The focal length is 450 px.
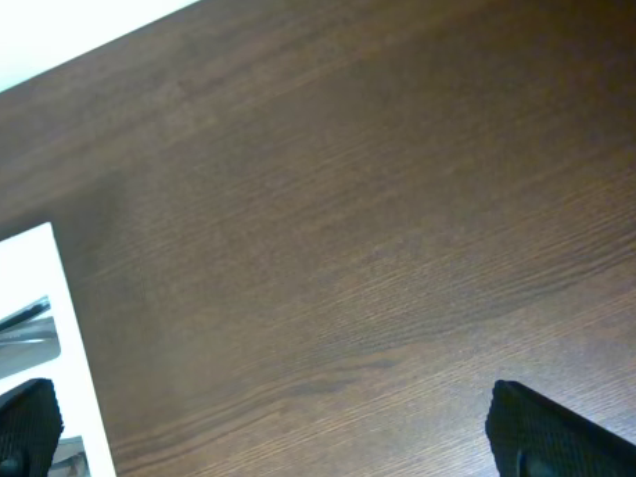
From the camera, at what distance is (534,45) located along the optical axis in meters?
0.45

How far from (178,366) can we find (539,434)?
35.4 centimetres

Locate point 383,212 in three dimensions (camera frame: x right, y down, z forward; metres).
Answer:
(0.057, -0.023, 0.415)

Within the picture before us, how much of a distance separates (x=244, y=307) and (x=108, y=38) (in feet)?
1.07

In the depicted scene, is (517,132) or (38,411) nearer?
(38,411)

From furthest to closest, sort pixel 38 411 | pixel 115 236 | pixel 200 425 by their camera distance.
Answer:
pixel 115 236 > pixel 200 425 > pixel 38 411

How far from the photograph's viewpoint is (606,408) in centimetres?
37.5

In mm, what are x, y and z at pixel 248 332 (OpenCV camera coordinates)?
(-62, 82, 393)

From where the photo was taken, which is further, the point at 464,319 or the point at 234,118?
the point at 234,118

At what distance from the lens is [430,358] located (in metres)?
0.39

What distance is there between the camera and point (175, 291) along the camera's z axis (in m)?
0.40

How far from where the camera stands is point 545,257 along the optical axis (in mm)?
403

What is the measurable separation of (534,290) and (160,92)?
1.309 ft

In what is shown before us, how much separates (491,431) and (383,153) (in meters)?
0.35

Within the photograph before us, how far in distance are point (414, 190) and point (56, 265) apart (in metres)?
0.32

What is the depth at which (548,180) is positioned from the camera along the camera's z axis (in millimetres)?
419

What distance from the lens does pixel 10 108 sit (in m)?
0.45

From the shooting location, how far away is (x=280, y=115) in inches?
17.36

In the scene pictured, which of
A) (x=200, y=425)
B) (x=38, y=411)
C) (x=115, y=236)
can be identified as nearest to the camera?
(x=38, y=411)

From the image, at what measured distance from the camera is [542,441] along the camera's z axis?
0.08 m

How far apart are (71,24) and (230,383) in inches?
15.16

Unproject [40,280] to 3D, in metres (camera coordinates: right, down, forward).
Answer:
(-0.260, 0.040, 0.395)

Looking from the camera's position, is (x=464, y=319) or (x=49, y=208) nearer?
(x=464, y=319)
